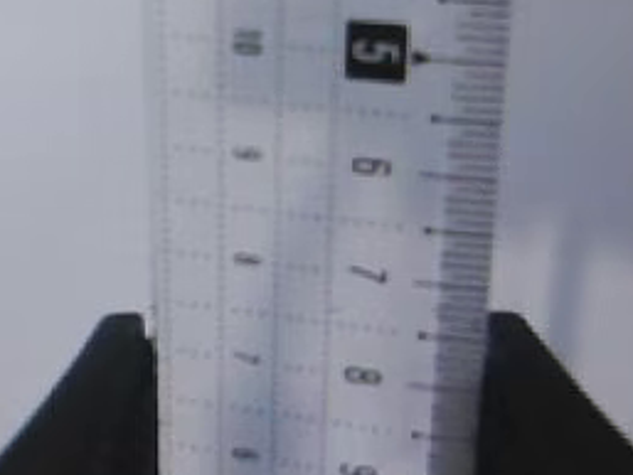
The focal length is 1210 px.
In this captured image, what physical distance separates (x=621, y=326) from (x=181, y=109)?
0.423ft

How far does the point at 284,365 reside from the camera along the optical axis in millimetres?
109

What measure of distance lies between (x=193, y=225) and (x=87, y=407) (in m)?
0.018

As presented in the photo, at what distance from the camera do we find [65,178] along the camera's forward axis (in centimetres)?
22.1

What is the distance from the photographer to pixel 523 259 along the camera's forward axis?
0.212 m

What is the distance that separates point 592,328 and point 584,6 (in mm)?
56

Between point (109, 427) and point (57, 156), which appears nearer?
point (109, 427)

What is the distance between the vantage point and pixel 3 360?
0.225 m

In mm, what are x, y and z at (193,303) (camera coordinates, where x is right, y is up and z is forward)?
(-11, -6, 109)

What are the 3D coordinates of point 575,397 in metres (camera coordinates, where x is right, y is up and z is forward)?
(0.021, -0.013, 0.100)

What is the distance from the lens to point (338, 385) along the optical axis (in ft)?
0.358

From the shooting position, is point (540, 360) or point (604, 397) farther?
point (604, 397)

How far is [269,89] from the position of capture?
0.324ft

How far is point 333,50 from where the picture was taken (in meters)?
0.097

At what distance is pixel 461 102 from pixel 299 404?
3.2 centimetres

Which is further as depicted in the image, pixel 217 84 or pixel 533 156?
pixel 533 156

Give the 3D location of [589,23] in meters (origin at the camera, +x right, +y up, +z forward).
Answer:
(0.047, 0.037, 0.206)

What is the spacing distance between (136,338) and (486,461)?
1.29 inches

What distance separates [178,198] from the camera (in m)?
0.105

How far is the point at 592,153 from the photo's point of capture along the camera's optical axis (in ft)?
0.683
